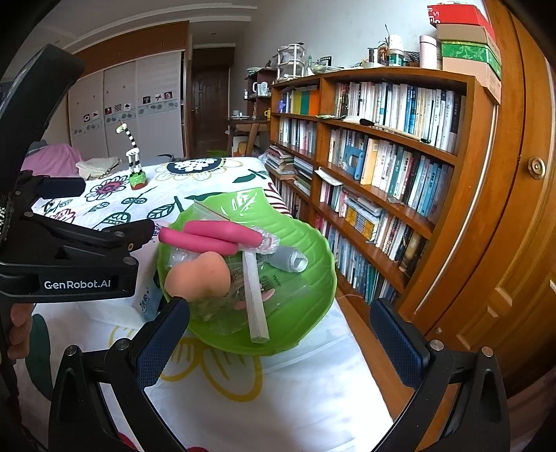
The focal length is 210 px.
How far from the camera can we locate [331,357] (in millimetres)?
161

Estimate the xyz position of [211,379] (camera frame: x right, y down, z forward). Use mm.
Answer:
(-54, 116, 138)

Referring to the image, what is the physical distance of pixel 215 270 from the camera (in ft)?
0.522

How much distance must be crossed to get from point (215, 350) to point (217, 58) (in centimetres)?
550.5

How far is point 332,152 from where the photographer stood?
3.600 feet

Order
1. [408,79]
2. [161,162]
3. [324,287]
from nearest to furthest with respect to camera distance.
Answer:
[324,287]
[408,79]
[161,162]

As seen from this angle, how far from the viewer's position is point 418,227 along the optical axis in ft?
1.978

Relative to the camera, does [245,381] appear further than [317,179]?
No

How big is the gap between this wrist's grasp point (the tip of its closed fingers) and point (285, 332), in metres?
0.046

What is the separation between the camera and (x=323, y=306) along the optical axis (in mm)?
161

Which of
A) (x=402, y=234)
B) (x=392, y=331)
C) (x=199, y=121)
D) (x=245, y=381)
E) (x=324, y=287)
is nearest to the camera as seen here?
(x=392, y=331)

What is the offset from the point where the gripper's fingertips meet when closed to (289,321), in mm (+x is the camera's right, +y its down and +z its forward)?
(8, 34, 35)

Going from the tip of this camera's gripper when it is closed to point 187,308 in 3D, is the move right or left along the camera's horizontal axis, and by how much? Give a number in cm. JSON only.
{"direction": "left", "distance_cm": 4.9}

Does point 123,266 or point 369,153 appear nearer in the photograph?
point 123,266

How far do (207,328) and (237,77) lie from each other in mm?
4719

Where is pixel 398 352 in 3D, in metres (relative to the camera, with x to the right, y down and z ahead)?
(0.051, 0.049, 0.070)

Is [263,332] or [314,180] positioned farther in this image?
[314,180]

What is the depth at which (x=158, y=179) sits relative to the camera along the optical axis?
1.513 ft

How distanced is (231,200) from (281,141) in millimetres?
1584

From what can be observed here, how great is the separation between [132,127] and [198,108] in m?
2.127

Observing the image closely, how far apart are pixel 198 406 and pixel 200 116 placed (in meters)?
5.542

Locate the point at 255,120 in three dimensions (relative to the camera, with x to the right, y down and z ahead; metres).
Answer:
(-0.225, -1.132, 1.880)

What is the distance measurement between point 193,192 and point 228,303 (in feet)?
0.975

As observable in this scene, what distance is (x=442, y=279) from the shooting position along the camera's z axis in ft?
2.307

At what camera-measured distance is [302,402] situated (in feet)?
0.418

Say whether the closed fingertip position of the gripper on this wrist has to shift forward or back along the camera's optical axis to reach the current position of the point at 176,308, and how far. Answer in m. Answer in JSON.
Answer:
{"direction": "back", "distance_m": 0.039}

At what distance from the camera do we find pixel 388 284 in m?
0.853
